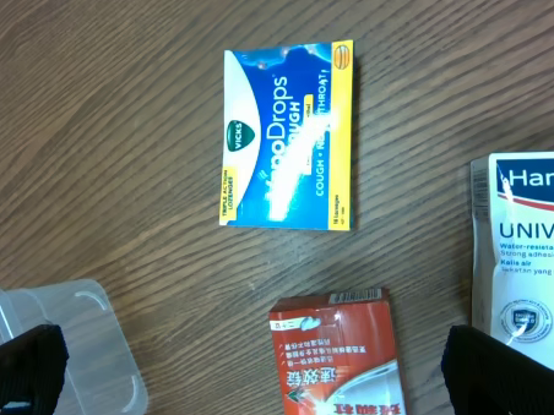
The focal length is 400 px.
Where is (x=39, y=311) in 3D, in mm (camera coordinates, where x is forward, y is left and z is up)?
(230, 143, -63)

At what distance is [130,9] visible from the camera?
299 mm

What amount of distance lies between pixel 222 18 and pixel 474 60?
16.8 cm

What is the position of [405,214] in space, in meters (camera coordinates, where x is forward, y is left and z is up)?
(0.252, -0.079, -0.004)

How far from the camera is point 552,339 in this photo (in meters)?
0.198

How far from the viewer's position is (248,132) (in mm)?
245

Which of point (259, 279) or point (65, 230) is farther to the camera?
point (65, 230)

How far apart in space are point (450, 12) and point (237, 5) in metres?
0.140

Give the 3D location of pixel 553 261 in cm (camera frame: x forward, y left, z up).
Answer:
(19.7, -13.1, -2.5)

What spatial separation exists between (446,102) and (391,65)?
4.1 cm

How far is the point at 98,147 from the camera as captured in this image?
307 millimetres

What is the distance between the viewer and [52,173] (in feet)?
1.043

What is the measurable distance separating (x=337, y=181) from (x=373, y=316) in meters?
0.078

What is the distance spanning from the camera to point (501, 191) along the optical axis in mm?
204

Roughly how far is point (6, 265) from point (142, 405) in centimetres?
17.3

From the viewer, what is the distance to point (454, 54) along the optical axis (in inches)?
9.63

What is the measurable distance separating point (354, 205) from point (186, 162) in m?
0.124

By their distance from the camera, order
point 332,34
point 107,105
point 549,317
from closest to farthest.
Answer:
point 549,317 → point 332,34 → point 107,105

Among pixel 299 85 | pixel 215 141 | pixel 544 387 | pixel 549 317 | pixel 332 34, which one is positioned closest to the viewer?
pixel 544 387

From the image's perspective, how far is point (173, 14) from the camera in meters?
0.291

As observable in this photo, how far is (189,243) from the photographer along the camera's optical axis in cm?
28.8

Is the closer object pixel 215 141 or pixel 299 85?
pixel 299 85

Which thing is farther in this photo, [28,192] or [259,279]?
[28,192]
